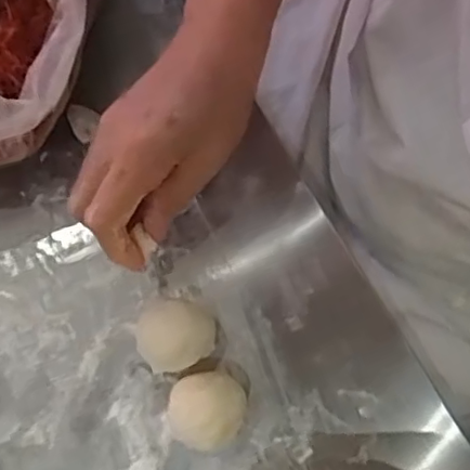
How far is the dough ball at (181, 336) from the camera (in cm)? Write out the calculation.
Edge pixels: (134, 336), (217, 336)
True size ≈ 5.1 cm
Size in the image = 217 - 134 = 83 px
Focal length ≈ 640 px
Distance = focal length · true size / size in the image = 640 · 5.1 / 83 = 39.3 cm
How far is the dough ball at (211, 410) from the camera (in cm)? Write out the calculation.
Edge pixels: (206, 370), (206, 452)
True size ≈ 4.8 cm
Size in the image = 452 - 370 = 82 px
Distance = focal length · true size / size in the image = 640 · 4.8 / 82 = 37.5 cm
